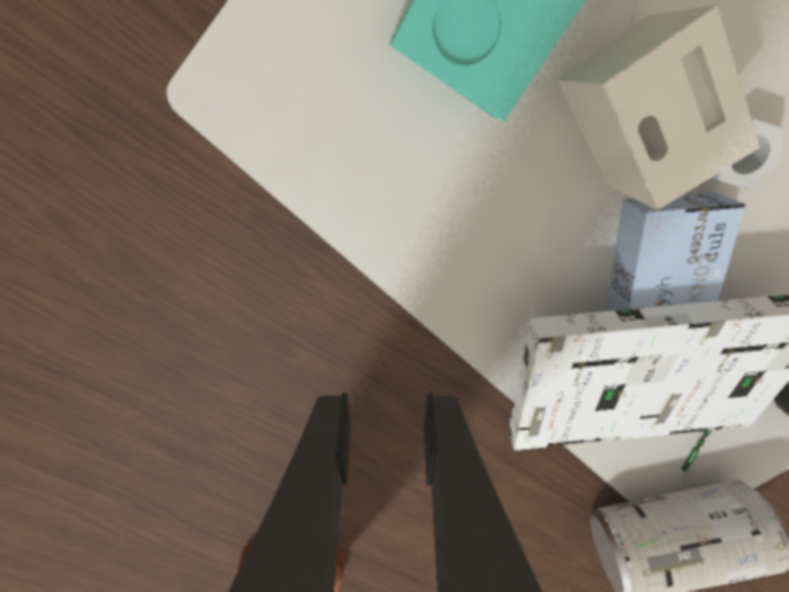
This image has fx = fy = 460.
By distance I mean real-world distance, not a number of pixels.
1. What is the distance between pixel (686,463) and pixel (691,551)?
65 mm.
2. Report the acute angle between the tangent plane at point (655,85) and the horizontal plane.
0 deg.
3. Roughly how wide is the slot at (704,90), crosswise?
9 mm.
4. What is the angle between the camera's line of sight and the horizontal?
63 deg.
